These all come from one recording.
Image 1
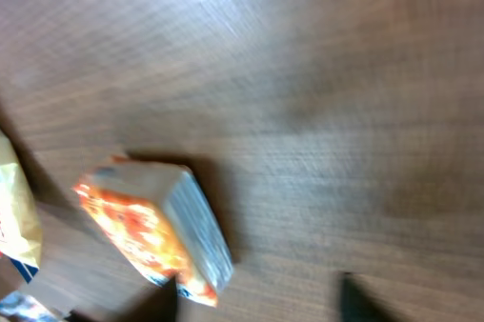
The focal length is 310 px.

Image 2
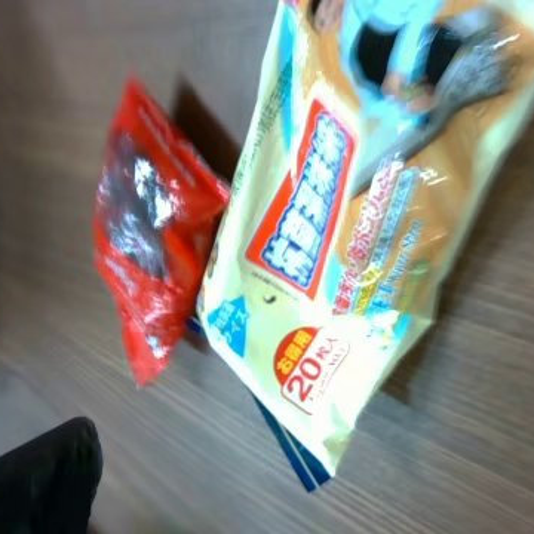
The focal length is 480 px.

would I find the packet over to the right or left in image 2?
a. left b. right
b
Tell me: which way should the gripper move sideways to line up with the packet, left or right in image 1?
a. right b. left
b
